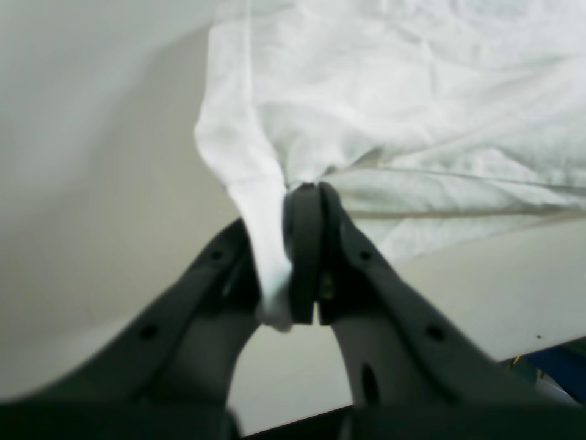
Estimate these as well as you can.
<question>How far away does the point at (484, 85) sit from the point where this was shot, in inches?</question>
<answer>Approx. 7.9 inches.</answer>
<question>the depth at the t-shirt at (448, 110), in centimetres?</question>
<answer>Approx. 19.7 centimetres.</answer>
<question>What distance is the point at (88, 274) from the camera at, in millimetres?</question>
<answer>Approx. 219 millimetres.</answer>
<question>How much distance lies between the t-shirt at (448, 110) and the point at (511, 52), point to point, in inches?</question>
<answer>Approx. 2.2 inches.</answer>
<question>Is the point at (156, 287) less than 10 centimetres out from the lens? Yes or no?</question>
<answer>No.</answer>
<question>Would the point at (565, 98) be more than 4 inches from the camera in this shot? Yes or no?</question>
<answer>Yes.</answer>
